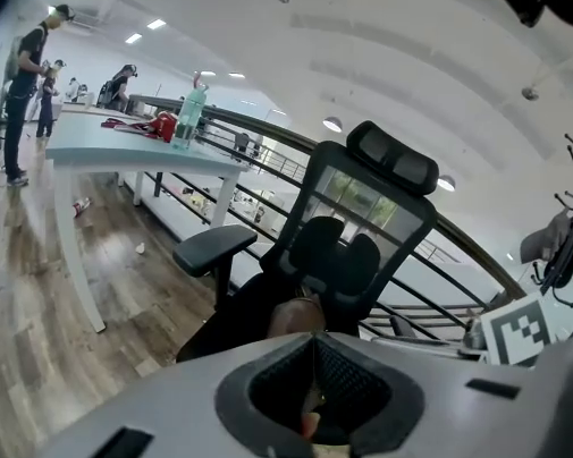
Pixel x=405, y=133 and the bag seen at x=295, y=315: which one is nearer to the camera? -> The bag seen at x=295, y=315.
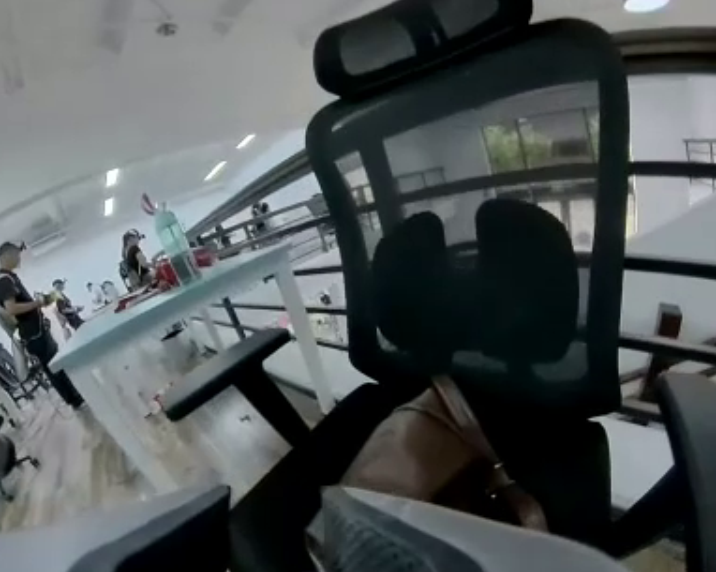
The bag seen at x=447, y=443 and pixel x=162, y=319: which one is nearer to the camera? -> The bag seen at x=447, y=443.
